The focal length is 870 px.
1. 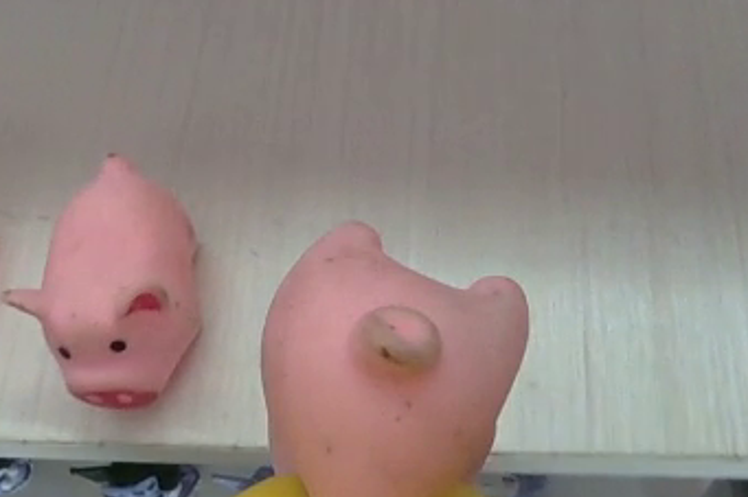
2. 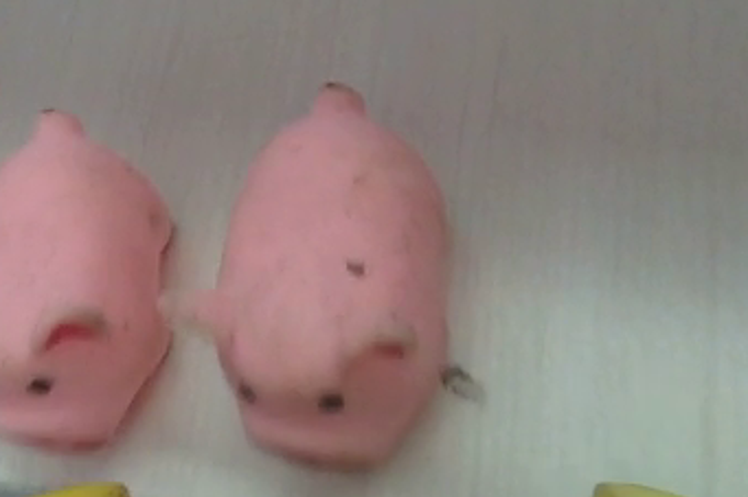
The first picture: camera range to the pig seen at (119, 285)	16.3 cm
